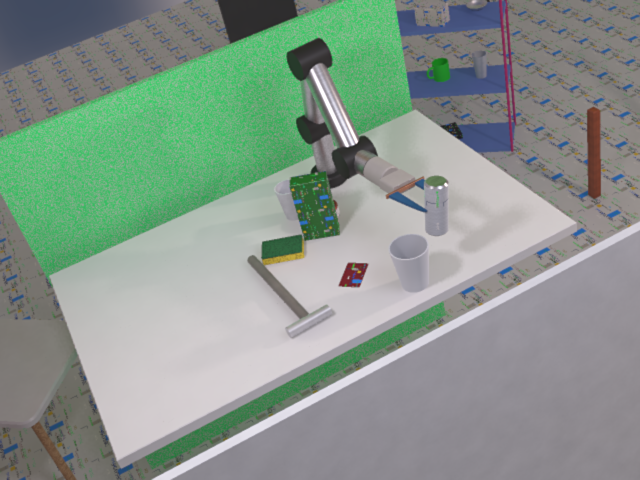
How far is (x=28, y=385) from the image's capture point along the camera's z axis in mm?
2641

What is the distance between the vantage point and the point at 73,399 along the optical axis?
3.213 meters

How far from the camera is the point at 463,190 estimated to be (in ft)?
7.165

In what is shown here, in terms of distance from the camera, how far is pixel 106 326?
2.059 metres

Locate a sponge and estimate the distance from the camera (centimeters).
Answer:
(282,249), 210.7 centimeters

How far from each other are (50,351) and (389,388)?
60.98 inches

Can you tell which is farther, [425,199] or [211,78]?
[211,78]

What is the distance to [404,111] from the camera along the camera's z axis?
2.591 metres

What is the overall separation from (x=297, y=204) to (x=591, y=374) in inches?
31.35

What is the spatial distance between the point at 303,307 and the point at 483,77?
2.202 metres

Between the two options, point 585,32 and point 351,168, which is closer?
point 351,168

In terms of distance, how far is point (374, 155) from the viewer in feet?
6.624

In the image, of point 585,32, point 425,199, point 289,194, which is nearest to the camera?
point 425,199

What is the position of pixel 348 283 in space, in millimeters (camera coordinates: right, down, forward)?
(68, 103, 1994)

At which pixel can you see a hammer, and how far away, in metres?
(290, 301), 1.951 metres

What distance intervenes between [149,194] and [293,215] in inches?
16.80

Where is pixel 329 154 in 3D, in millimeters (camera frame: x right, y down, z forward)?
(26, -232, 2273)

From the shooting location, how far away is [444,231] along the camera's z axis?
1.887 metres

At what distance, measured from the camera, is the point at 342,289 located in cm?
198.3
